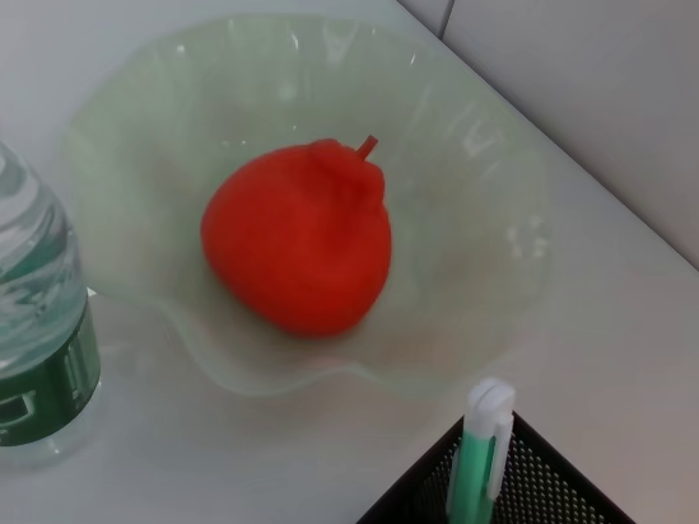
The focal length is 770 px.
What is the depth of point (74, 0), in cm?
46.5
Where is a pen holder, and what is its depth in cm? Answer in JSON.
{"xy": [548, 504], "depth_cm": 23.0}
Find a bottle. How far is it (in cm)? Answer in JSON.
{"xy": [4, 356], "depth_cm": 23.0}
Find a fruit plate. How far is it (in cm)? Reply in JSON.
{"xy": [233, 89], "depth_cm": 40.2}
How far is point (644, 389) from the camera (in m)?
0.361
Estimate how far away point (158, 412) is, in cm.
32.2
